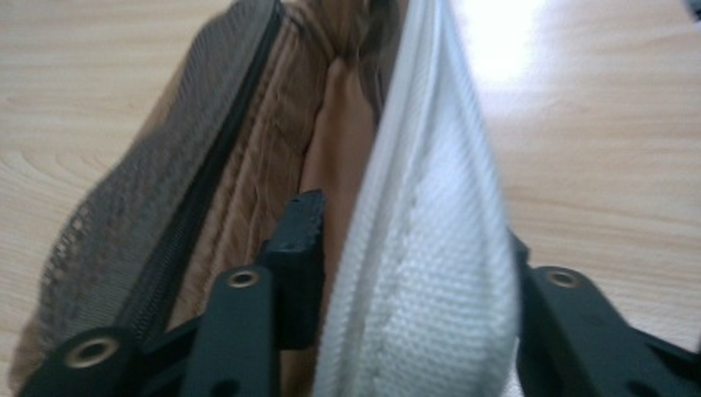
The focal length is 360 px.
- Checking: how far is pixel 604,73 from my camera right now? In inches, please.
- 7.7 in
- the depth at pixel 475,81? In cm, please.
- 20.8 cm
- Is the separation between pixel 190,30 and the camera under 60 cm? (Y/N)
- Y
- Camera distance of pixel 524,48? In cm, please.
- 21.9 cm
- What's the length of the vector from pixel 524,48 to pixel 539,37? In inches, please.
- 0.6 in
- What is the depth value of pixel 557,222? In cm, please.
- 14.9 cm
